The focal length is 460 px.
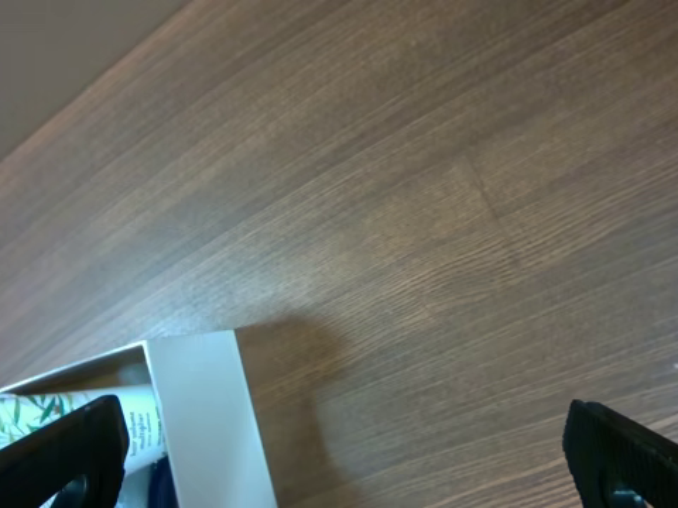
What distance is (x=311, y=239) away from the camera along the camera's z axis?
0.387 m

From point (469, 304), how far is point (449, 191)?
0.087 metres

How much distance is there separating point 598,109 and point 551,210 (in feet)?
0.258

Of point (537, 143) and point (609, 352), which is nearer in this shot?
point (609, 352)

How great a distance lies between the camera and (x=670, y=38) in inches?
11.87

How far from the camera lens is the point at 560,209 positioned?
0.318 meters

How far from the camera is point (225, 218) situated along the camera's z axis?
16.54 inches

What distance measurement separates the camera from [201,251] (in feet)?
1.400

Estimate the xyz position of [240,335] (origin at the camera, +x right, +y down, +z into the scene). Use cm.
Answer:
(-8.5, 7.1, 40.4)

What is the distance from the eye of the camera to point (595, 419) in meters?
0.083

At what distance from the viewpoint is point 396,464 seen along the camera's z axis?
1.131ft

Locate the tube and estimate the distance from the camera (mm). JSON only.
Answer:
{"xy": [9, 425], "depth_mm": 235}

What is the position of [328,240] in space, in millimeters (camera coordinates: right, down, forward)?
(-8, -11, 381)

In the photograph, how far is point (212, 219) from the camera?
425 mm

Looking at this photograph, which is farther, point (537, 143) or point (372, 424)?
point (372, 424)

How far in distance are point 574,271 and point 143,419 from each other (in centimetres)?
30.4

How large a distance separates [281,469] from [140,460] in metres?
0.123

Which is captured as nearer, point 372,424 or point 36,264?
point 372,424
